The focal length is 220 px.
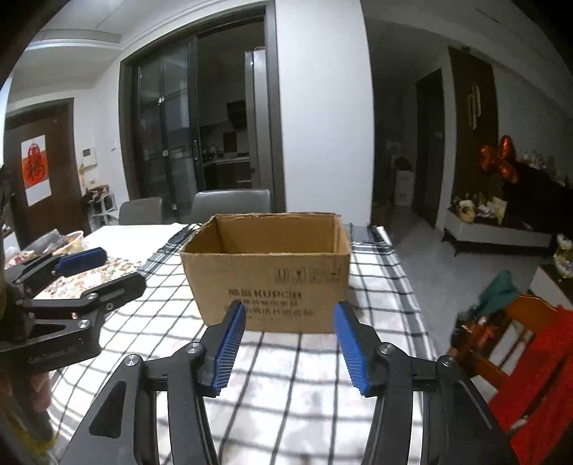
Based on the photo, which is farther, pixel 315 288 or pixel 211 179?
pixel 211 179

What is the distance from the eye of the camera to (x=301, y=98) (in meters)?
1.18

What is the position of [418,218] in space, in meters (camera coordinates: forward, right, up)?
(2.779, 1.843, 0.399)

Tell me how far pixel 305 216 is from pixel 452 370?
352 millimetres

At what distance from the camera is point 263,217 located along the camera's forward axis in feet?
1.31

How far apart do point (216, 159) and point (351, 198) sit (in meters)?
3.01

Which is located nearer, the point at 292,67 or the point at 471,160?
the point at 292,67

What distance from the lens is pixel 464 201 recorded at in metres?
1.70

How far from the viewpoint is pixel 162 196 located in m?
1.80

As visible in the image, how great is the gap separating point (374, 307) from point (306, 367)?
17.5 cm

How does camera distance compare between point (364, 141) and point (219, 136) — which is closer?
point (364, 141)

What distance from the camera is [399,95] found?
2.62 meters

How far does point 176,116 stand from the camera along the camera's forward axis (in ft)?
4.69

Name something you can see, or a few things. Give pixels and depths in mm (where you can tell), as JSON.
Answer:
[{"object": "box", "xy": [269, 271], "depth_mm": 278}, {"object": "red cloth", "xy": [537, 357]}]

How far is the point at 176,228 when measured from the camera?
0.81 metres

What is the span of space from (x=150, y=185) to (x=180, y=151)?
50.8 cm

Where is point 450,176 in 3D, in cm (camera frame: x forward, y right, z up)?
(189.3, 179.3, 78.5)

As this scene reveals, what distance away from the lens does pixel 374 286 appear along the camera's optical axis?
16.96 inches
